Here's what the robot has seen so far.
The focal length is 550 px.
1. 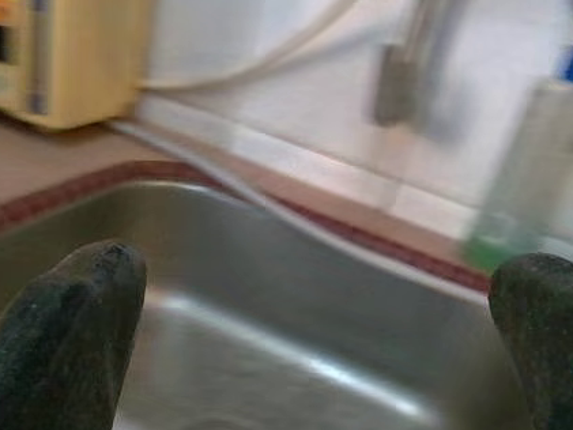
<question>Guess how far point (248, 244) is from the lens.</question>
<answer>Roughly 20.3 inches.</answer>
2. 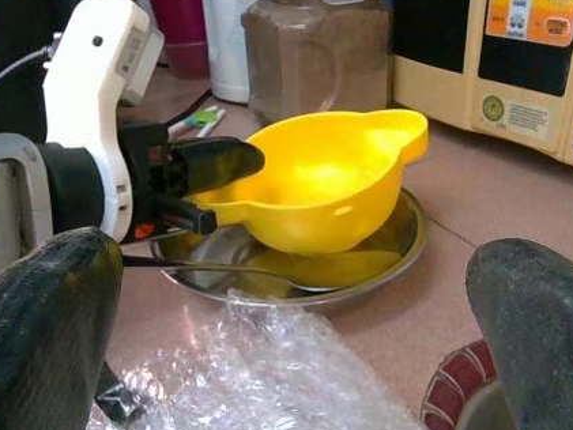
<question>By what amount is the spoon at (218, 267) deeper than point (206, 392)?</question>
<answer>Roughly 3.7 inches.</answer>
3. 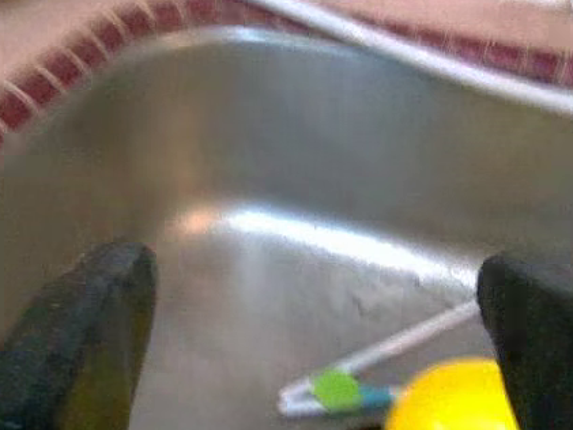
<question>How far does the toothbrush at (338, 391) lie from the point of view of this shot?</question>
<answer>Maybe 12.0 inches.</answer>
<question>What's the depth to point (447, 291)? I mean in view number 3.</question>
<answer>Roughly 13.5 inches.</answer>
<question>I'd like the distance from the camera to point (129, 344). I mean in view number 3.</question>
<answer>Roughly 3.1 inches from the viewpoint.</answer>
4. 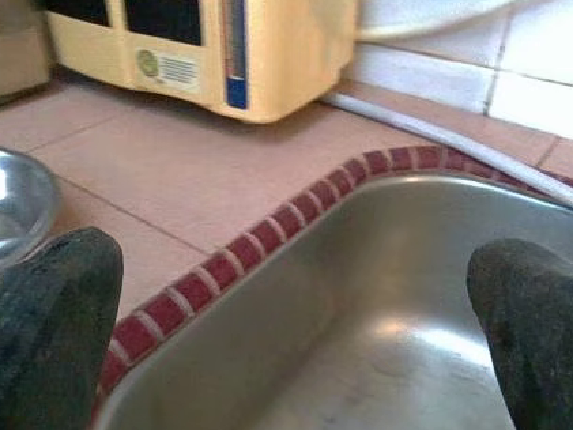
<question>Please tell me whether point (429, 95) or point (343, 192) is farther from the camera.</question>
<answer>Point (429, 95) is the more distant one.</answer>
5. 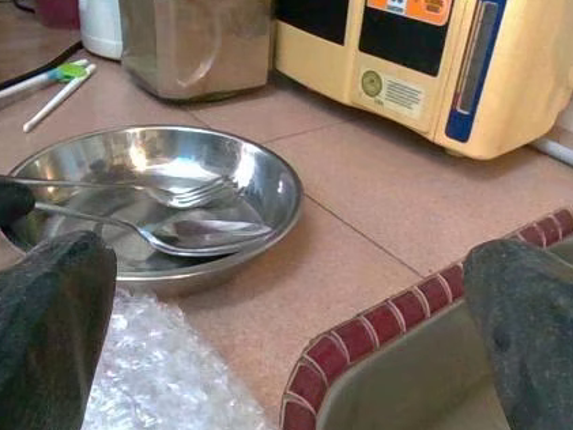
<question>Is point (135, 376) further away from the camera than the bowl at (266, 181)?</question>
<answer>no</answer>
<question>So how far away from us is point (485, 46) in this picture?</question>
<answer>Somewhere near 13.2 inches.</answer>
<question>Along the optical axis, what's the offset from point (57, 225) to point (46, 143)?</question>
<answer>Looks like 4.3 inches.</answer>
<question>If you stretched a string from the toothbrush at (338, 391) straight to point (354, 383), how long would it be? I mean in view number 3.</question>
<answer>approx 0.4 inches</answer>
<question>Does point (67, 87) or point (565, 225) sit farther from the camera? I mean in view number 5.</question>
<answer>I think point (67, 87).</answer>
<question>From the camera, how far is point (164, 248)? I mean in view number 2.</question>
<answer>12.2 inches, roughly.</answer>
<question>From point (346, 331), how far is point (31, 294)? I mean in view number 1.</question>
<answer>It's about 17.9 inches.</answer>
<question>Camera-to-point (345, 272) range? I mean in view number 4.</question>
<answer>It's about 14.4 inches away.</answer>
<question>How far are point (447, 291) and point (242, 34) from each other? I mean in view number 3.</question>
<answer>Roughly 7.7 inches in a straight line.</answer>
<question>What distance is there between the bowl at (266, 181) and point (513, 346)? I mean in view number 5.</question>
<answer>Somewhere around 9.4 inches.</answer>
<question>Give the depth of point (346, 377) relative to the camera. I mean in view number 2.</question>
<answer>7.6 inches.</answer>
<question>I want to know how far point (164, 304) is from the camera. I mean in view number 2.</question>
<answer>Point (164, 304) sits about 11.8 inches away.</answer>
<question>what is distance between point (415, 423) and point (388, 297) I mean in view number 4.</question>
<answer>It's about 3.5 inches.</answer>
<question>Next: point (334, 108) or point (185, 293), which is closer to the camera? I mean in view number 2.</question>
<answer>That's point (185, 293).</answer>
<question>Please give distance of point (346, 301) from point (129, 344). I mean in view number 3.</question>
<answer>Roughly 10.7 inches.</answer>
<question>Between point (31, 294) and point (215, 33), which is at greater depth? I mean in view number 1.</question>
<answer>Point (215, 33) is farther.</answer>
